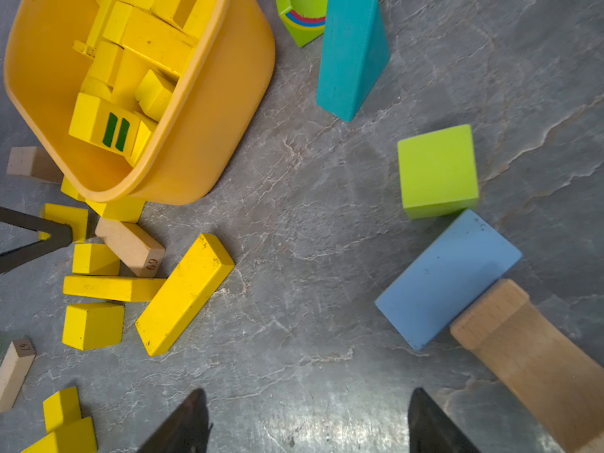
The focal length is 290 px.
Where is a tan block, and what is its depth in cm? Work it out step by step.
Location: (131, 246)
Edge pixels: (118, 257), (143, 230)
Apparent size = sqrt((143 - 118)**2 + (257 - 230)**2) = 37 px
Actual size ~ 2.9 cm
Depth = focal length * actual size / apparent size = 290 * 2.9 / 37 = 22.7 cm
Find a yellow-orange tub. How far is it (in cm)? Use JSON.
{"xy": [213, 128], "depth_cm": 17.6}
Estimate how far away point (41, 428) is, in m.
0.292
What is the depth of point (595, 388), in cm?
10.3
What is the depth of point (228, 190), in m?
0.212
